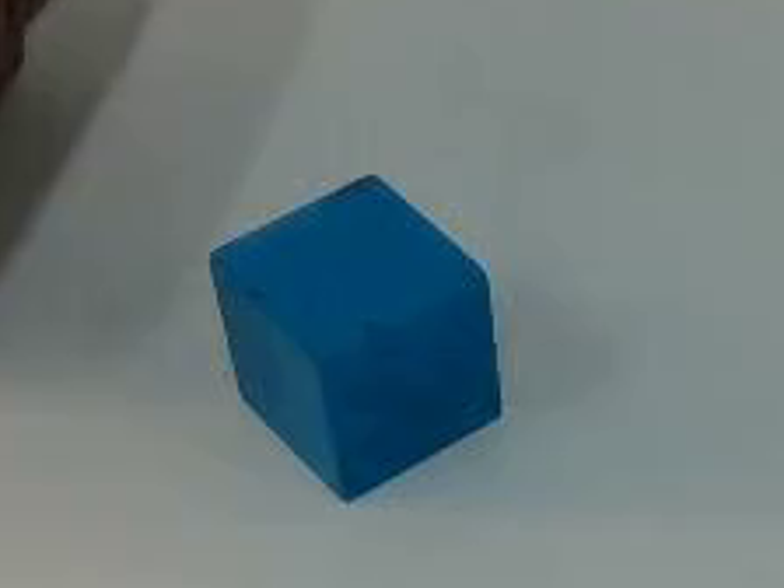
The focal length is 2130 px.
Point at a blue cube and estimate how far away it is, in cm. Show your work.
Position in the image: (362, 337)
Edges: (301, 211), (425, 458)
Size in the image = sqrt((425 - 301)^2 + (458 - 211)^2) = 276 px
Actual size ≈ 6.7 cm
Distance = focal length * actual size / size in the image = 2130 * 6.7 / 276 = 51.7 cm
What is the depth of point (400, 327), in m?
0.500
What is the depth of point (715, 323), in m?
0.563
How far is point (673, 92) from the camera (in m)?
0.627
